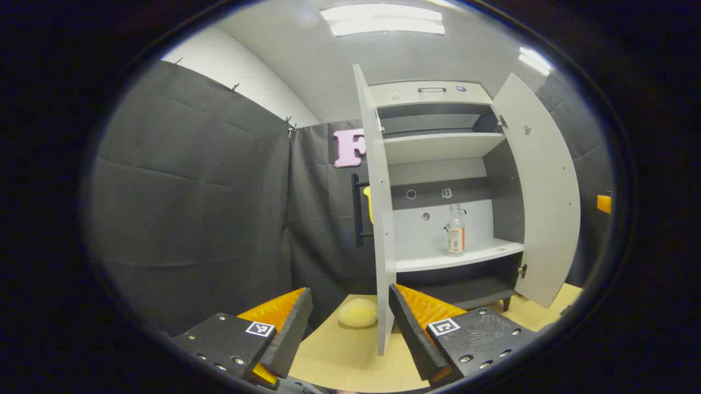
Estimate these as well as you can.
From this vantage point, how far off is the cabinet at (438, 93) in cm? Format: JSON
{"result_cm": 49.5}
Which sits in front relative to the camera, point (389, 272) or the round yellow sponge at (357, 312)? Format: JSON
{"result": "point (389, 272)"}
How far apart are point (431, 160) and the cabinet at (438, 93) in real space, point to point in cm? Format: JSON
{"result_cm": 37.4}
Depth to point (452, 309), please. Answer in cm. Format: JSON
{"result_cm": 8.3}
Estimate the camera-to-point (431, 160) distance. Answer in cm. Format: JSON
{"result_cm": 76.5}
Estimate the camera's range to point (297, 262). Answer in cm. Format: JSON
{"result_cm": 105.4}
